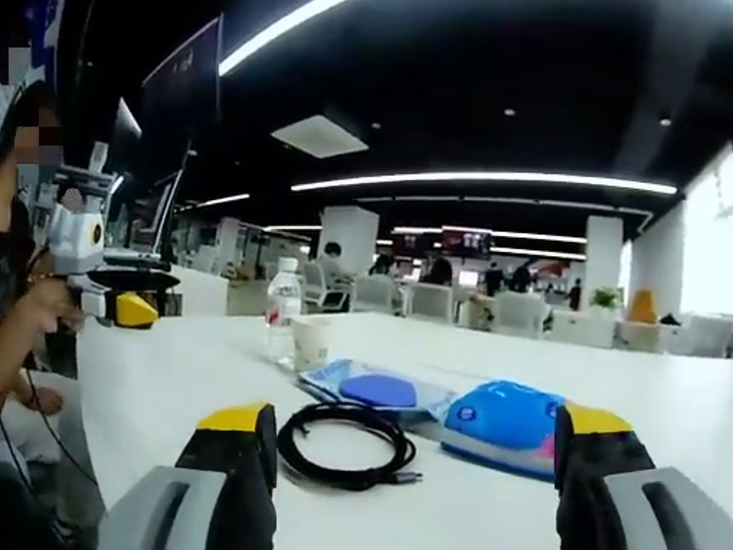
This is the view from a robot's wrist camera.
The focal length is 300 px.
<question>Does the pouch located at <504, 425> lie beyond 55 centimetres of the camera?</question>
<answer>No.</answer>
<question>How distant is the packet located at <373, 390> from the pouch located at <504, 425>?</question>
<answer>It comes to 18.9 centimetres.</answer>
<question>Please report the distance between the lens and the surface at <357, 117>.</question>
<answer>Maybe 351.1 centimetres.</answer>
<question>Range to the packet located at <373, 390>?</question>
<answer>It's about 38.8 centimetres away.</answer>
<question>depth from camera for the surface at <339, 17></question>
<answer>It's 186.6 centimetres away.</answer>
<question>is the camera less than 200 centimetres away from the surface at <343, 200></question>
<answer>No.</answer>
